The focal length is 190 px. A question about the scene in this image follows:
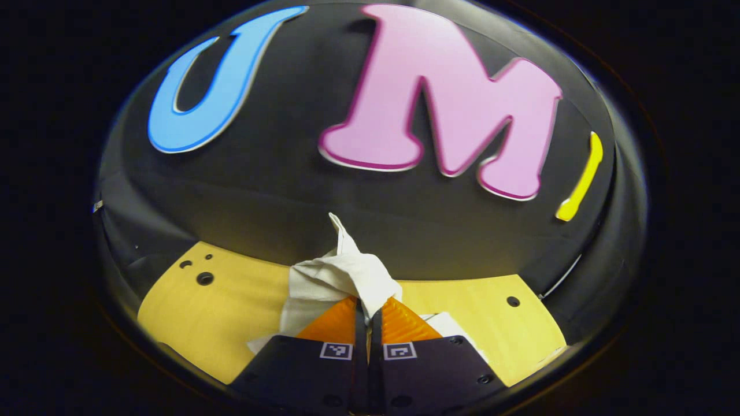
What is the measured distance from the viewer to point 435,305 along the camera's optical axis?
36.2cm

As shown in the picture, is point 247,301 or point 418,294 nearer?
point 247,301

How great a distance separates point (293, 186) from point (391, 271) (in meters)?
0.273

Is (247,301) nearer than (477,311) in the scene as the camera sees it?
Yes

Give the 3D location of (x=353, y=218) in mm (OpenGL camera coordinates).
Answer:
(-24, -10, -264)

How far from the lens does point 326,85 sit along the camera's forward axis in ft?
0.478

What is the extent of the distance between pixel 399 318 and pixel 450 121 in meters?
0.217

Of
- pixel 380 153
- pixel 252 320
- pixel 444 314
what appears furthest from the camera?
pixel 444 314

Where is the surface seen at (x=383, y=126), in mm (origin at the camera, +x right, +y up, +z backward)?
(14, 102, -176)

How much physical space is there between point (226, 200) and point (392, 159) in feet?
0.875

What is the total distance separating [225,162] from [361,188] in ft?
0.663

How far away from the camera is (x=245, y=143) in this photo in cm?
18.0

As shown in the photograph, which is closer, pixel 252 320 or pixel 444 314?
pixel 252 320

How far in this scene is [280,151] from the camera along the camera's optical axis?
0.193m

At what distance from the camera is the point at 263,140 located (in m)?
0.182

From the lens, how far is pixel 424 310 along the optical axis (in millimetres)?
348

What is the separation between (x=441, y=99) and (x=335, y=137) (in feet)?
0.417

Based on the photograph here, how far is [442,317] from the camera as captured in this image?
32.5cm

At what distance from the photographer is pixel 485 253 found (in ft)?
1.107

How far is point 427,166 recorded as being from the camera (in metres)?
0.210

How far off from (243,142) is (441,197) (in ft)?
0.912

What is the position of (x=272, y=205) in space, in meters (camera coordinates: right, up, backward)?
(-0.143, 0.011, -0.246)

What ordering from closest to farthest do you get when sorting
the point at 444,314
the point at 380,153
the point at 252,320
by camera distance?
1. the point at 380,153
2. the point at 252,320
3. the point at 444,314
